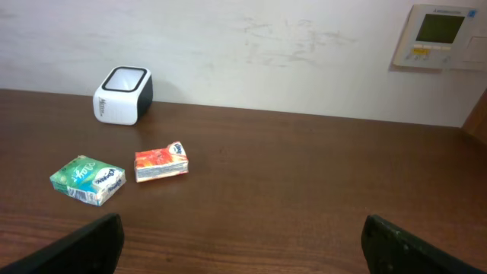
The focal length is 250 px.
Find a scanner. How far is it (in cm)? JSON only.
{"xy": [122, 96], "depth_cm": 48.4}
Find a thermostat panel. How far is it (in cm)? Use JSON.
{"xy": [440, 34], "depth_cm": 52.6}
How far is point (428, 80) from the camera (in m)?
0.584
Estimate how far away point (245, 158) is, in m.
0.436
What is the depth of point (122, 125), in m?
0.505
